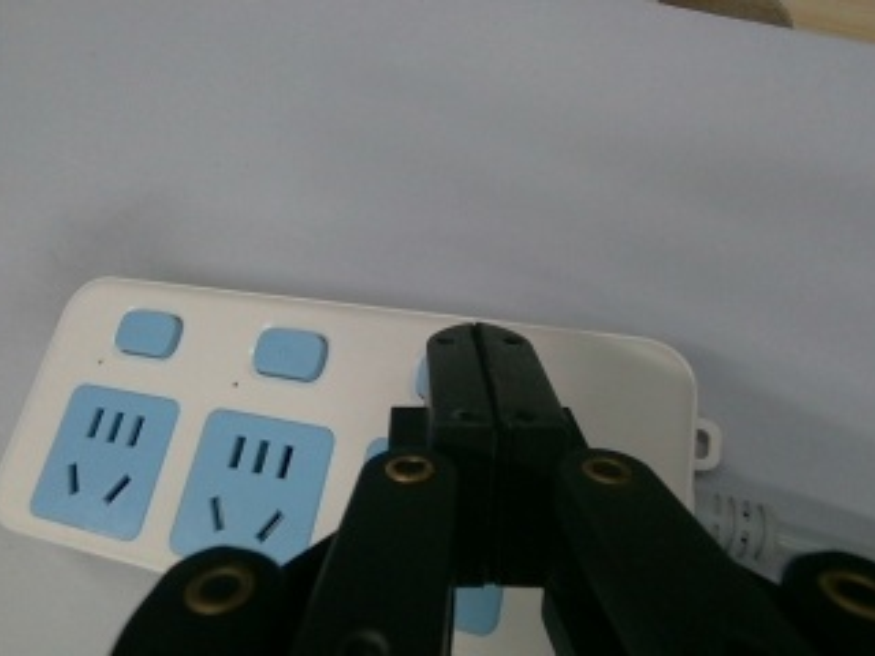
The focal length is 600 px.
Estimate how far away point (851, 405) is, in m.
0.14
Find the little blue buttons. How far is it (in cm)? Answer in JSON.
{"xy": [291, 353], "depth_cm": 14.3}
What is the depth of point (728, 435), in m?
0.14
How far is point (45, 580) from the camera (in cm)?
17.0
